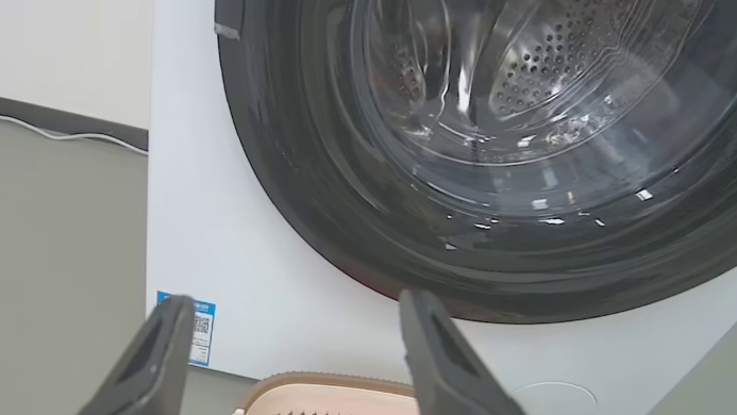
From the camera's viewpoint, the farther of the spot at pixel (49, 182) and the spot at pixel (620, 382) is the spot at pixel (49, 182).
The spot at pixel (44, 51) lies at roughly 0.959 m from the camera.
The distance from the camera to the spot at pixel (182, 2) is 0.378 m.
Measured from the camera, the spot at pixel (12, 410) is 0.529 m away.
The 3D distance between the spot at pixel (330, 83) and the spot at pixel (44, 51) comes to 0.842 m.
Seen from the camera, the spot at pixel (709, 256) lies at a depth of 0.451 m.
